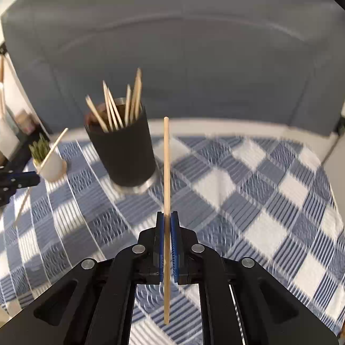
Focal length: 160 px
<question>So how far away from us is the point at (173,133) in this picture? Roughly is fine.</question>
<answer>Roughly 45 cm.</answer>
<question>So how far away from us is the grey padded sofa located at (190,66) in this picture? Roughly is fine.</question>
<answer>Roughly 35 cm.</answer>
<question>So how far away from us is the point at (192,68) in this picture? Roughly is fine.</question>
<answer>Roughly 35 cm.</answer>
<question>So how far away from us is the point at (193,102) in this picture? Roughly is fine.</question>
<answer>Roughly 43 cm.</answer>
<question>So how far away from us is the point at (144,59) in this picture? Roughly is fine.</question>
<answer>Roughly 33 cm.</answer>
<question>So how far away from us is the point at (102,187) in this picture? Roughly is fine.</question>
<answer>Roughly 35 cm.</answer>
